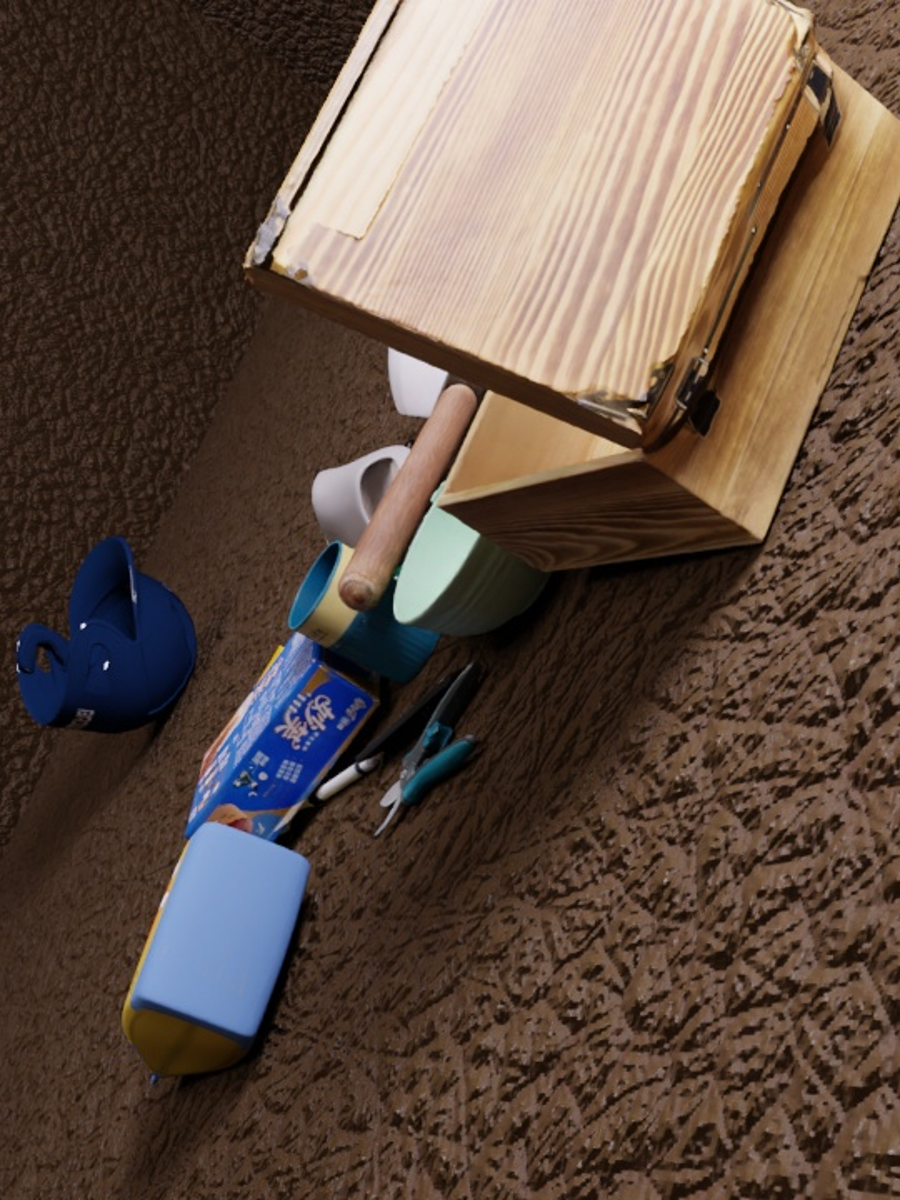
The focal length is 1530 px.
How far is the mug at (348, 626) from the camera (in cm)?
127.2
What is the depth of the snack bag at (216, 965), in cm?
122.3
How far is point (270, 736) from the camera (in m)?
1.31
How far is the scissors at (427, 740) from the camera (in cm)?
108.9
